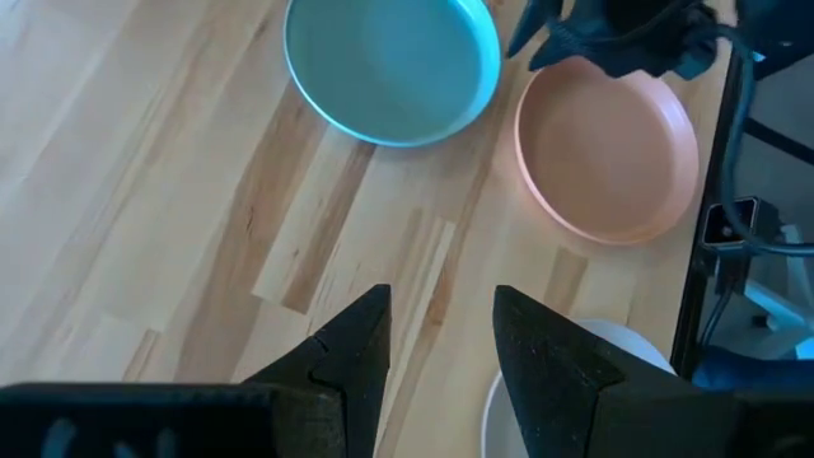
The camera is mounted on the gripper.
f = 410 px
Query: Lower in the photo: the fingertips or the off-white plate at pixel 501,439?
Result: The off-white plate at pixel 501,439.
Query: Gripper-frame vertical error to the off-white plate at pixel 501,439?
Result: 21.4 centimeters down.
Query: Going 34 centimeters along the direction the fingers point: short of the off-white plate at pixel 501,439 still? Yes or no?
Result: No.
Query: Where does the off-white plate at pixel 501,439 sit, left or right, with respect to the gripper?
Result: right
